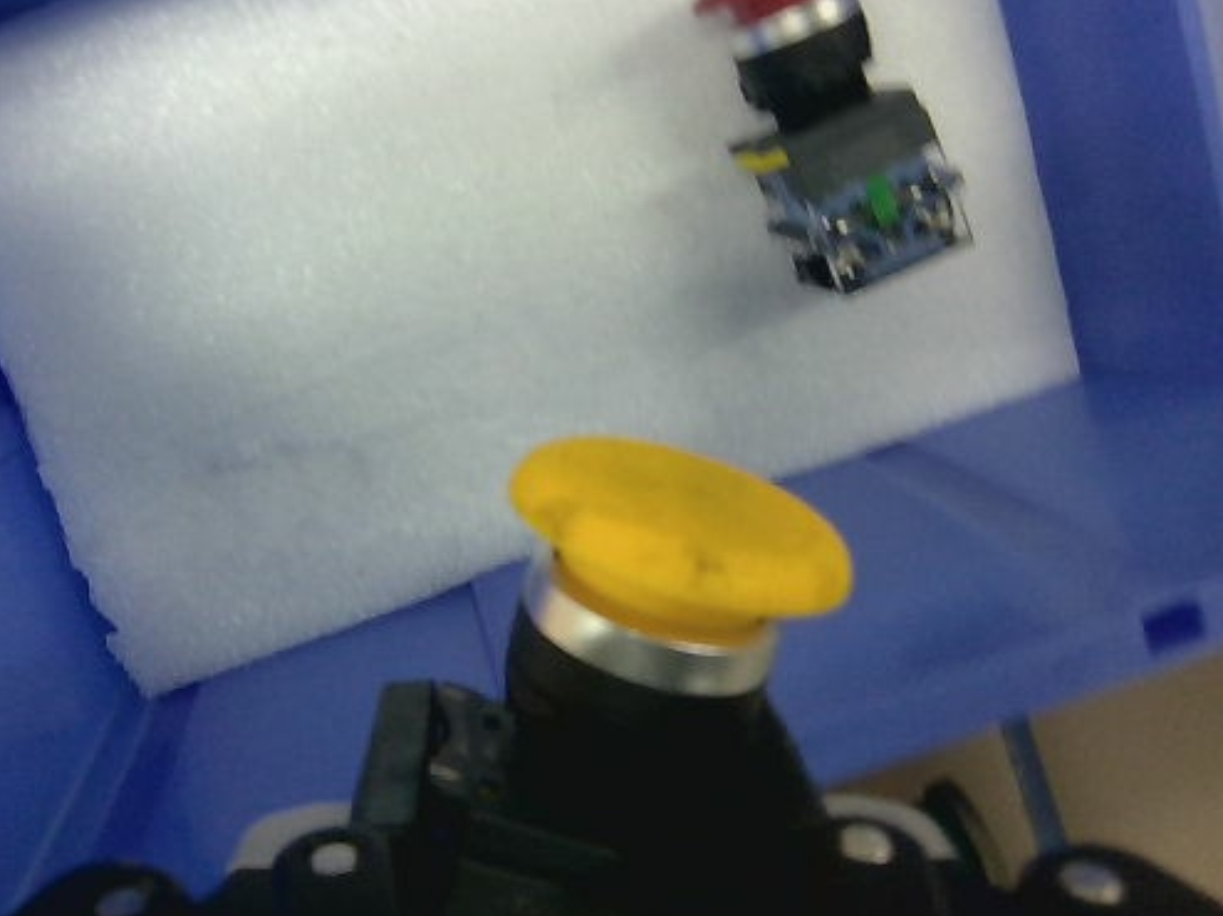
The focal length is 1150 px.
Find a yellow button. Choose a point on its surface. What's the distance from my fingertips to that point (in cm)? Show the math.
Where the fingertips would meet: at (566, 750), depth ≈ 16.0 cm
Yellow button: at (682, 545), depth ≈ 13.7 cm
Forward = object depth - fingertip depth = 13.7 - 16.0 = -2.3 cm
Right of the fingertips ≈ 1.2 cm
Down from the fingertips ≈ -3.3 cm
Distance = √(forward² + right² + down²) = √((-2.3)² + 1.2² + (-3.3)²) = 4.2 cm
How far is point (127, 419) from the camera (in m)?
0.28
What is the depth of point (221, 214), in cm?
27.7
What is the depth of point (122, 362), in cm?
28.2
